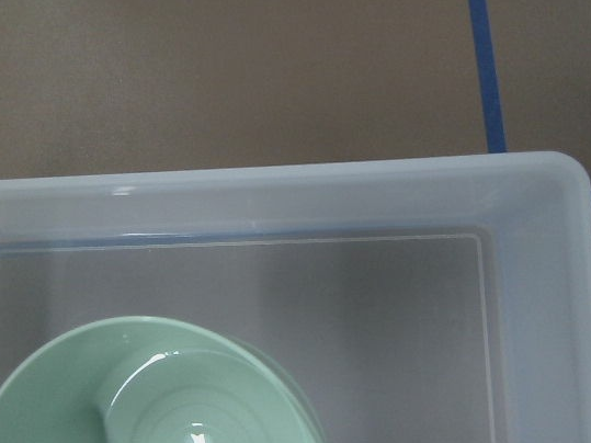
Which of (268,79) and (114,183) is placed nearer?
(114,183)

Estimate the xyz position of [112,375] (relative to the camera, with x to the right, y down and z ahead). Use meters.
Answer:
(-0.078, 0.066, 0.217)

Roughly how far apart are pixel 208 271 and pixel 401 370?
12.1cm

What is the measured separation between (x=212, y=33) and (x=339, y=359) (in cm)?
21.0

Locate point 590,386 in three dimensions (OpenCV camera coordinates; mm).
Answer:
(109, 61, 185)

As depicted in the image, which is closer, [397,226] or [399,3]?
[397,226]

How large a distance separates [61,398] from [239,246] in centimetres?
12.4

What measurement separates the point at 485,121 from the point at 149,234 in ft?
0.667

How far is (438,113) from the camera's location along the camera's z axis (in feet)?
0.966

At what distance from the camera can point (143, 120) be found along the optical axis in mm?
315

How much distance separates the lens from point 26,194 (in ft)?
0.706

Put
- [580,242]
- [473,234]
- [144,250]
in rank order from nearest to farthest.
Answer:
[580,242] → [473,234] → [144,250]

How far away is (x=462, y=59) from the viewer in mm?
298

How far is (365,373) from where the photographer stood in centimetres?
27.4

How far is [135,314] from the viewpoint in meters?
0.295

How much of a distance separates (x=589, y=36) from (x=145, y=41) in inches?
10.38

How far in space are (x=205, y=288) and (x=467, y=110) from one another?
182 mm

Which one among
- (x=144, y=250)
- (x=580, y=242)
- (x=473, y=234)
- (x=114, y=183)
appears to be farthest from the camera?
(x=144, y=250)

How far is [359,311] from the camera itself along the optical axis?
28.0cm

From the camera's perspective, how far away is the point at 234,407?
224 millimetres

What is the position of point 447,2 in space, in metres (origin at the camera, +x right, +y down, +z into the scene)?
(0.090, -0.129, 0.305)

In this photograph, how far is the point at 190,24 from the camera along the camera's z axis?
0.322 metres
